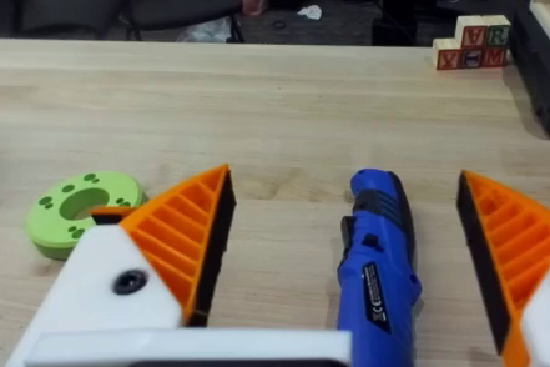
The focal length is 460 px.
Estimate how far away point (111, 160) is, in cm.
45.1
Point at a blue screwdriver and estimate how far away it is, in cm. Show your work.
Position in the image: (376, 266)
Edge pixels: (338, 278), (418, 280)
Size in pixels = √((418 − 338)² + (280 − 278)²) = 80 px
Real size ≈ 5.4 cm
Depth = focal length × real size / size in pixels = 460 × 5.4 / 80 = 31.1 cm
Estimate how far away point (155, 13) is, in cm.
188.4
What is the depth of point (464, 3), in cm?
297.4
